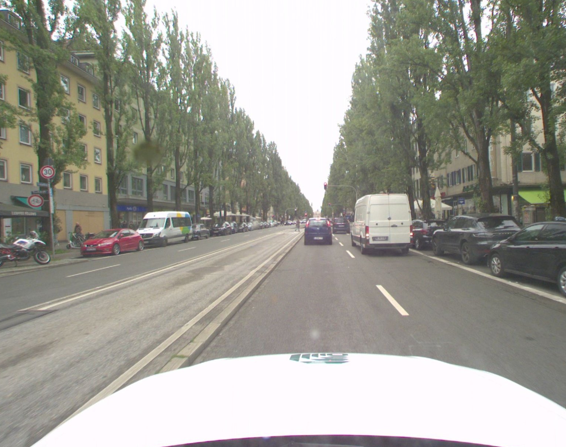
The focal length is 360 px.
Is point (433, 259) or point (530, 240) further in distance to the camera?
point (433, 259)

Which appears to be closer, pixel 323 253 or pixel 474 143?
pixel 323 253

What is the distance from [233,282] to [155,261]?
835 centimetres

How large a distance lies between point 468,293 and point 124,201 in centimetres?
4026

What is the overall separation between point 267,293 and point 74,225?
32698mm

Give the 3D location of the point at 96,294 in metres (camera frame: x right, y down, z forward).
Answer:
(-3.75, 1.43, 7.68)

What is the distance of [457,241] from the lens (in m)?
11.7

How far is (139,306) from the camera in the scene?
641 centimetres

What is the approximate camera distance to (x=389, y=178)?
3408 cm

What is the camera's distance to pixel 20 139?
29270 mm

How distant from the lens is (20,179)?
28.9 meters

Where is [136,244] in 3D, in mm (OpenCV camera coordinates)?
(-8681, 1247, 22565)

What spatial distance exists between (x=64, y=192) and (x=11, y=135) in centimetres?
641

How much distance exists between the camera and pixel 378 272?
32.7 ft

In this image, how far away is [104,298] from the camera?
7152 millimetres

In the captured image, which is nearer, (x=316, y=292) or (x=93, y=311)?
(x=93, y=311)

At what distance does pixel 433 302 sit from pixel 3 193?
30.9 metres

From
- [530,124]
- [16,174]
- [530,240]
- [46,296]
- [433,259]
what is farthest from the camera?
[16,174]

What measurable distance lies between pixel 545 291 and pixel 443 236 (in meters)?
6.46

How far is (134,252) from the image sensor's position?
2280cm

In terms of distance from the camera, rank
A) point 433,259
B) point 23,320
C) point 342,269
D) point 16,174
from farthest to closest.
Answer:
point 16,174 → point 433,259 → point 342,269 → point 23,320

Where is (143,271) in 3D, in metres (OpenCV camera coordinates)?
(-4.48, 1.54, 12.17)

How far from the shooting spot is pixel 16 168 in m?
28.5
